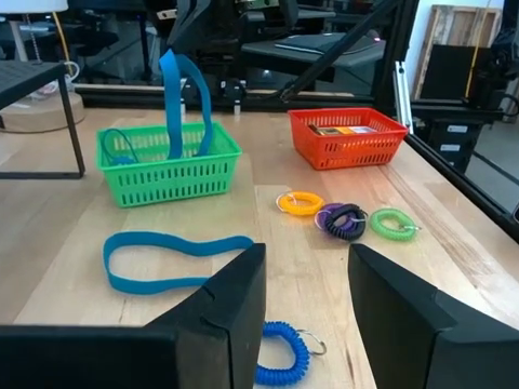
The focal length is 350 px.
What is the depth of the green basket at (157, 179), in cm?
38.6
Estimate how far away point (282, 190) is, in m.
0.479
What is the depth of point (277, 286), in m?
0.326
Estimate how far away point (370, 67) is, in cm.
90.2
